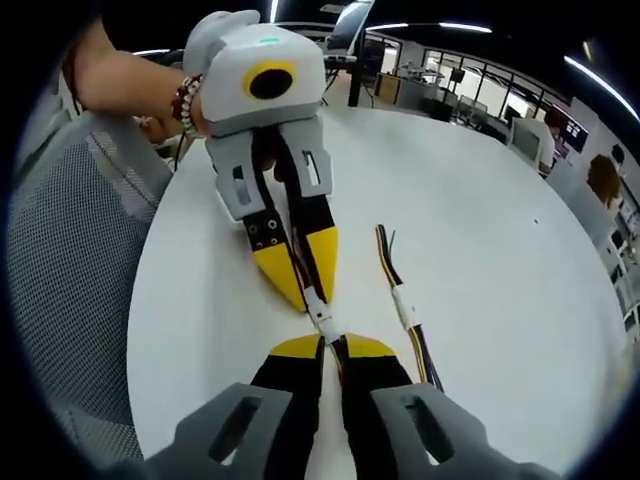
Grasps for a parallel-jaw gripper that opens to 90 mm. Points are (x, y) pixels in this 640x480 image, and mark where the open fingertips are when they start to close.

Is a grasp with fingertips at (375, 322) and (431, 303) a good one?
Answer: Yes

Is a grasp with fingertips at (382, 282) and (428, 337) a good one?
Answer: No

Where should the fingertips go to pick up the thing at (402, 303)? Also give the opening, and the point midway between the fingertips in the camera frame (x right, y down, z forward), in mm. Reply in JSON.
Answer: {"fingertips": [[386, 318], [423, 307]], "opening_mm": 32, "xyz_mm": [56, 50, 139]}

